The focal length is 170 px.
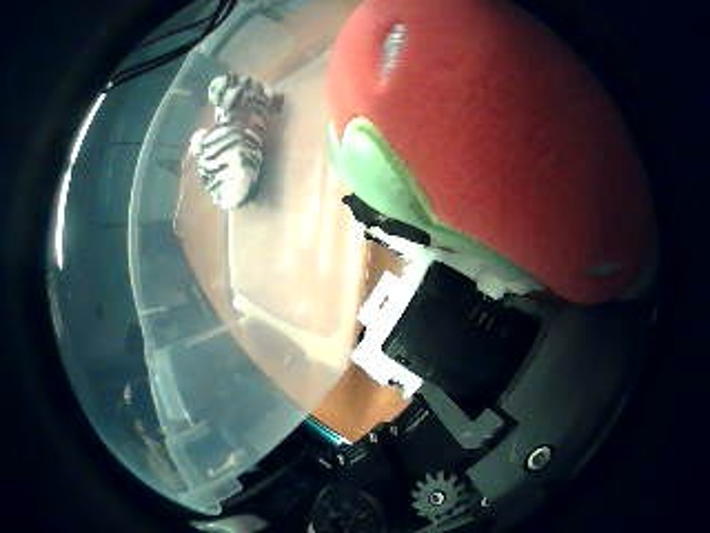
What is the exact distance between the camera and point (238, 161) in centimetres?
12.0

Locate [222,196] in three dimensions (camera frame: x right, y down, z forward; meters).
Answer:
(-0.128, -0.064, 0.133)

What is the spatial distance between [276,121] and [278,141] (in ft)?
0.133

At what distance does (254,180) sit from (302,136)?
69 millimetres

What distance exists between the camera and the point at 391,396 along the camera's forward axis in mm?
129

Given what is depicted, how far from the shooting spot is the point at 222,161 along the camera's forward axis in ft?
0.373

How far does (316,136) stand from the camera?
136 millimetres

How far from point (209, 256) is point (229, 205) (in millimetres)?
156

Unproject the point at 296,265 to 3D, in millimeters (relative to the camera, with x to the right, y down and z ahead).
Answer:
(-56, 4, 164)

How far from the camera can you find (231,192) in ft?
0.428

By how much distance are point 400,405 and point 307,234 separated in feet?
0.614

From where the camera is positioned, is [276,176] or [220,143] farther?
[276,176]

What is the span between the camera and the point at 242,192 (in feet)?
0.441

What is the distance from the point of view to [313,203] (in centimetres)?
14.5

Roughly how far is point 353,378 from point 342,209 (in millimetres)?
160

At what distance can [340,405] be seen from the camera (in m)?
0.163

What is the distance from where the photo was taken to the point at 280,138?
0.161 meters

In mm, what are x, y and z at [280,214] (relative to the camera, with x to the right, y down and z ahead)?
(-77, -51, 169)

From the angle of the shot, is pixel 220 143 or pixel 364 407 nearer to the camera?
pixel 220 143

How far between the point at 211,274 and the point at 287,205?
0.643 ft
